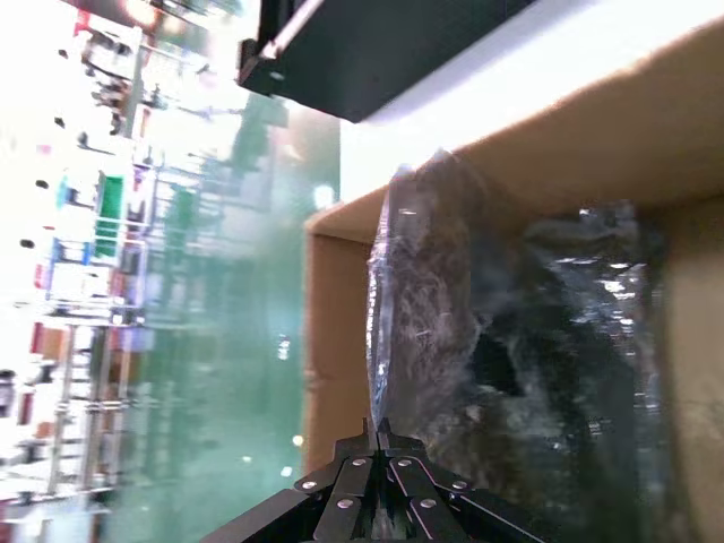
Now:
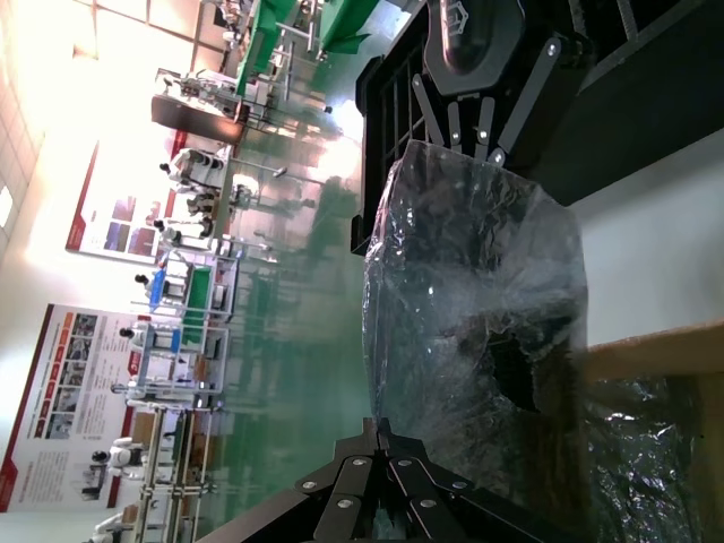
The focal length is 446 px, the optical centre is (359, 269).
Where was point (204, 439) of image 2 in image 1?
[122, 355]
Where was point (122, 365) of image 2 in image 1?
[25, 279]
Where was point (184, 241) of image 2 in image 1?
[92, 143]
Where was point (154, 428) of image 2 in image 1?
[66, 344]
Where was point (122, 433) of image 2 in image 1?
[30, 350]
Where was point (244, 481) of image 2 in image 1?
[168, 395]
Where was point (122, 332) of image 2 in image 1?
[23, 242]
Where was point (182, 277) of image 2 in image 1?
[93, 185]
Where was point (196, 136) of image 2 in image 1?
[100, 17]
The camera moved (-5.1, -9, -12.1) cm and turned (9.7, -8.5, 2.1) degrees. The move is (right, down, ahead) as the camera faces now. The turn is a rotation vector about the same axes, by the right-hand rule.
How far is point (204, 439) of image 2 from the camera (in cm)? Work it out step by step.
Match in image 1: (122, 355)
Lens distortion: small
Without the rotation = (122, 355) rotated by (-9.7, 8.5, -2.1) degrees = (197, 436)
Parallax in x = 197 - 204 = -7 px, too small to triangulate
Estimated depth: about 581.6 cm
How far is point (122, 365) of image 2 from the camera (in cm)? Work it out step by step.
Match in image 1: (25, 279)
Lens distortion: small
Without the rotation = (25, 279) rotated by (-9.7, 8.5, -2.1) degrees = (115, 362)
Parallax in x = 115 - 122 = -7 px, too small to triangulate
Estimated depth: about 649.0 cm
